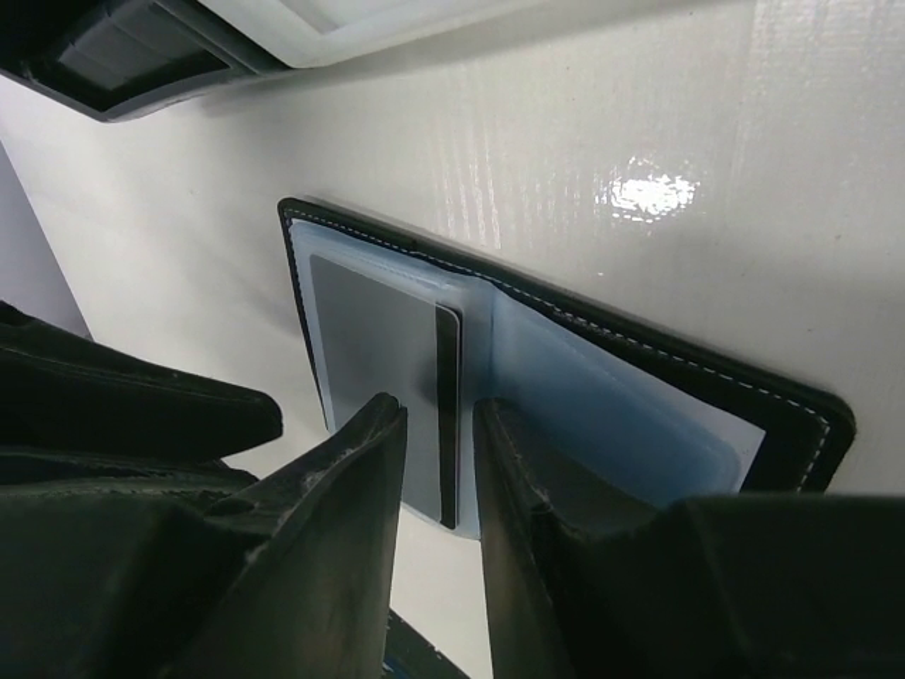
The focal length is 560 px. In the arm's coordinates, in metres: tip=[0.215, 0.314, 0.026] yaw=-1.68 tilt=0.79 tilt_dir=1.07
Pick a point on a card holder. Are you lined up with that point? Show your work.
Card holder: at (665, 432)
Where the gripper would land if lowered straight down: (449, 397)
Error right in the image ≈ 0.055 m
Error up in the image ≈ 0.020 m (as if seen from straight overhead; perspective puts the point's pixel below the landing spot)
Image right, in the arm's axes = (cos(yaw), sin(yaw)) = (cos(-1.68), sin(-1.68)) = (-0.109, -0.994)
Image up, in the arm's axes = (-sin(yaw), cos(yaw)) = (0.994, -0.109)
Move = error right × image right + error up × image up = 0.055 × (-0.109, -0.994) + 0.020 × (0.994, -0.109) = (0.014, -0.057) m
New position = tip + move = (0.215, 0.314) + (0.014, -0.057) = (0.229, 0.257) m
Distance to move = √(0.014² + (-0.057)²) = 0.059 m
Lined up (within 0.02 m)? 0.059 ≥ 0.02, so no
